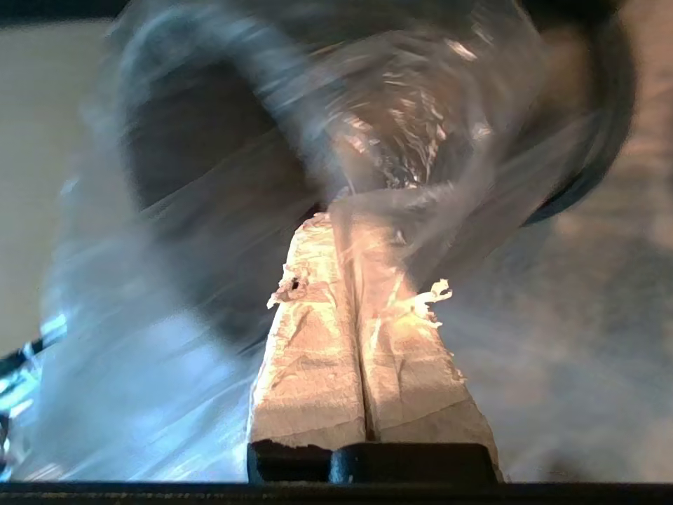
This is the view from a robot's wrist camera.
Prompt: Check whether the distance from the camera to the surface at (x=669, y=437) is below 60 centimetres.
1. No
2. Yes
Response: 2

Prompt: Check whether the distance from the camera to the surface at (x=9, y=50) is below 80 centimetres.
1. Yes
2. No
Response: 1

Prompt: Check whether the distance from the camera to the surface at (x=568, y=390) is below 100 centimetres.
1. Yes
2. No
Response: 1

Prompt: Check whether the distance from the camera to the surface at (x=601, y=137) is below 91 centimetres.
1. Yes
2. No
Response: 1

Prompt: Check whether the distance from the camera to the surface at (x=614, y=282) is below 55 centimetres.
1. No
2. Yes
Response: 2

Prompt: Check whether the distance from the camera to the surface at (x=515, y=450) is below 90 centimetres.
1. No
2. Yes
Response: 2

